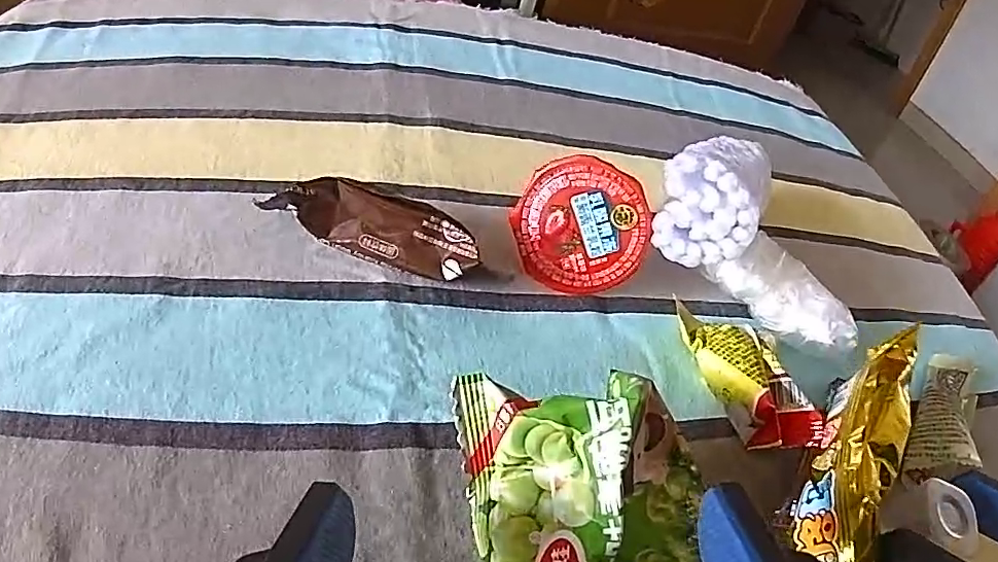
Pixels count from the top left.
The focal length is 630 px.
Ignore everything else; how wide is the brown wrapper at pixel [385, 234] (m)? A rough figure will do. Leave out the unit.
0.02
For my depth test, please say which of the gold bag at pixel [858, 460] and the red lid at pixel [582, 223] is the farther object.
red lid
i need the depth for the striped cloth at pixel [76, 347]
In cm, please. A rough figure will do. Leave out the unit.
15
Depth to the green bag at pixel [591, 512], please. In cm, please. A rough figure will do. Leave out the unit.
13
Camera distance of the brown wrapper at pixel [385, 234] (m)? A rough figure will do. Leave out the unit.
0.19
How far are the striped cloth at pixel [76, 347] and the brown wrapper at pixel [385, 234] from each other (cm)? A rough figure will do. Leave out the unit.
10
